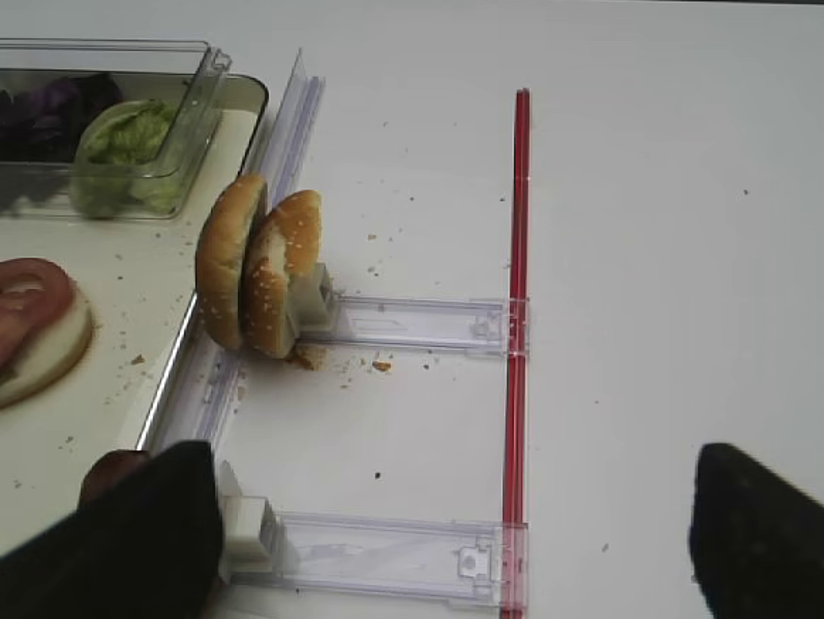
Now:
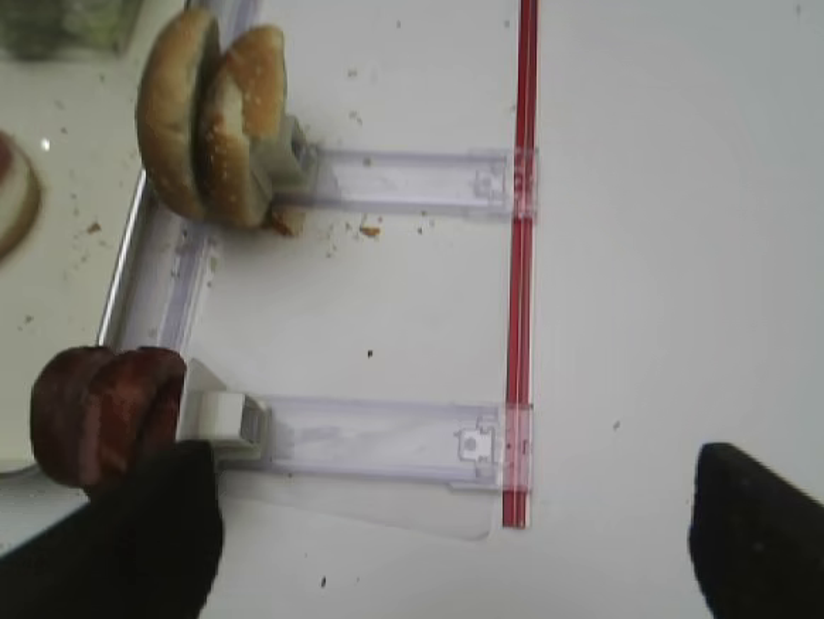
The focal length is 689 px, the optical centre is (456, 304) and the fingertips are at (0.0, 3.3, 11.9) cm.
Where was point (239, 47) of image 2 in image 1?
[284, 205]
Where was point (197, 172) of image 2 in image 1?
[240, 305]
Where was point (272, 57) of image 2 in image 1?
[311, 214]
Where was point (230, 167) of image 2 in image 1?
[270, 300]
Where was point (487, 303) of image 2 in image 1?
[485, 431]
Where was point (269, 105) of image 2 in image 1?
[308, 250]
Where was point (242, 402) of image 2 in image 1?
[263, 507]
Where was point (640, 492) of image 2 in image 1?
[631, 612]
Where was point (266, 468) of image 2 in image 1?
[277, 582]
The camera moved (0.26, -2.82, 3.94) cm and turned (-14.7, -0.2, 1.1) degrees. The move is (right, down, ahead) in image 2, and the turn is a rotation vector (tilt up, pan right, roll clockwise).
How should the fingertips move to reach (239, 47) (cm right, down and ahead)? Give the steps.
In image 1: (284, 205)
Lens distortion: small
Without the rotation = (284, 205) rotated by (14.7, 0.2, -1.1) degrees = (270, 17)
Shift in x = 270 − 239 = 31 px
Pixels from centre = 270 − 456 = -186 px
Depth = (focal length × move right − pixels from centre × move ahead) / shift = (689 × 0.26 − (-186) × 3.94) / 31 = (179.14 − (-732.84)) / 31 = 911.98 / 31 = 29.4 cm
Right of the camera = (x − centre x) × depth / focal length = (239 − 456) × 29.4 / 689 = -9.3 cm
Down from the camera = (y − centre y) × depth / focal length = (47 − 304) × 29.4 / 689 = -11.0 cm
Offset = (right, down, depth) − fingertips = (-9.3, -11.0, 29.4) − (0.0, 3.3, 11.9) = (-9.3, -14.3, 17.5) cm
If I closed now, would that point be between the fingertips? no
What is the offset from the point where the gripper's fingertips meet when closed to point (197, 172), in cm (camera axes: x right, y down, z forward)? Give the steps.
In image 1: (240, 305)
Lens distortion: small
Without the rotation = (240, 305) rotated by (14.7, 0.2, -1.1) degrees = (234, 129)
Shift in y = 129 − 172 = -43 px
Pixels from centre = 129 − 304 = -175 px
Depth = (focal length × move down − pixels from centre × move ahead) / shift = (689 × (-2.82) − (-175) × 3.94) / (-43) = (-1942.98 − (-689.5)) / (-43) = -1253.48 / (-43) = 29.2 cm
Right of the camera = (x − centre x) × depth / focal length = (197 − 456) × 29.2 / 689 = -11.0 cm
Down from the camera = (y − centre y) × depth / focal length = (172 − 304) × 29.2 / 689 = -5.6 cm
Offset = (right, down, depth) − fingertips = (-11.0, -5.6, 29.2) − (0.0, 3.3, 11.9) = (-11.0, -8.9, 17.3) cm
If I closed now, would that point be between the fingertips? no
